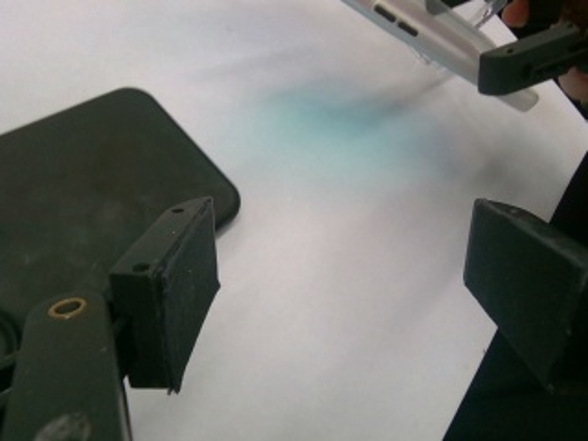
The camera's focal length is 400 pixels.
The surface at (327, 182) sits 9.1in from the camera.
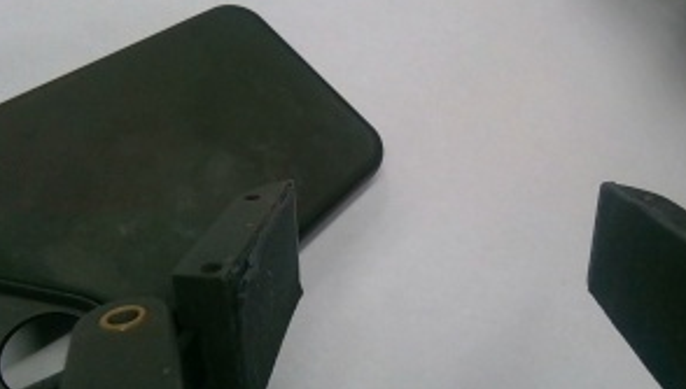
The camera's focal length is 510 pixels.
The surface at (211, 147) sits 6.0in from the camera.
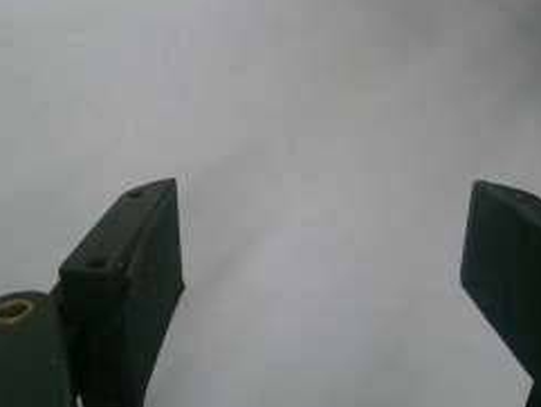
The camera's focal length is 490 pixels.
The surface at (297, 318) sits 6.5in from the camera.
